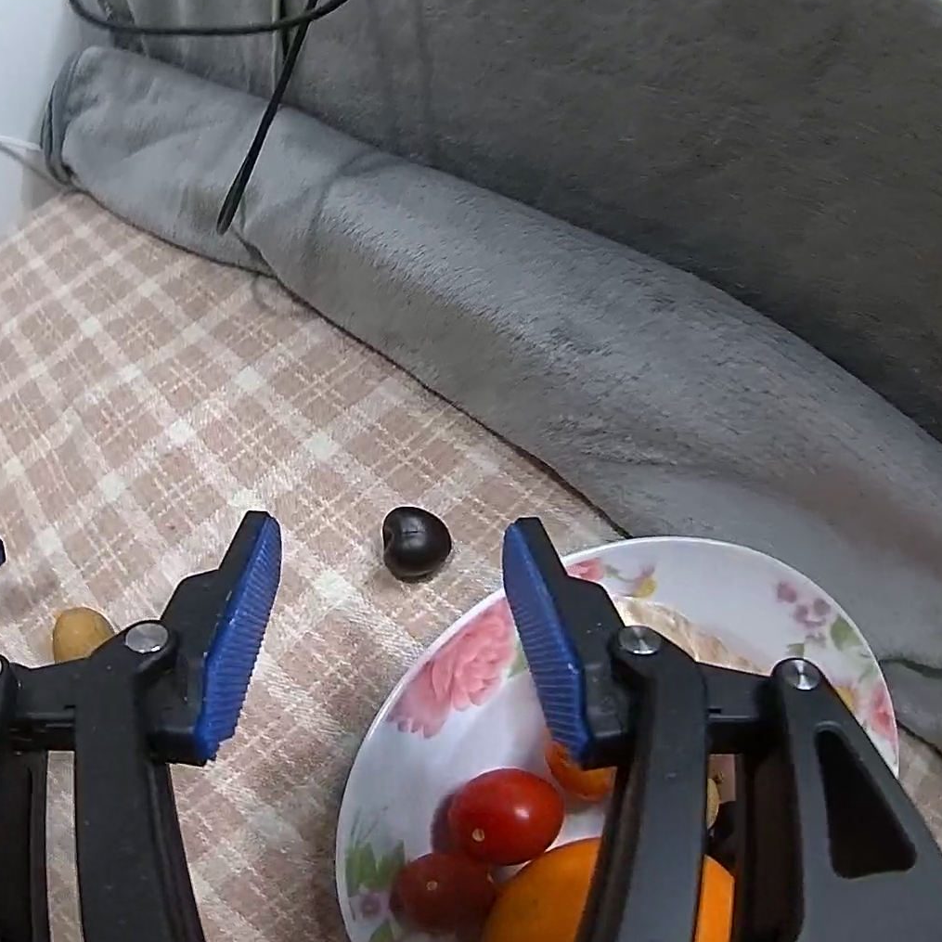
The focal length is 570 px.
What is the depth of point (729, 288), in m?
0.166
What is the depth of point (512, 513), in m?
0.206
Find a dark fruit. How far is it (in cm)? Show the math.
Pixel: (416, 539)
Edge pixels: (381, 544), (453, 544)
Apparent span = 453 - 381 = 72 px
Real span: about 2.4 cm
Depth = focal length * real span / apparent span = 570 * 2.4 / 72 = 19.0 cm
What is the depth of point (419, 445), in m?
0.226
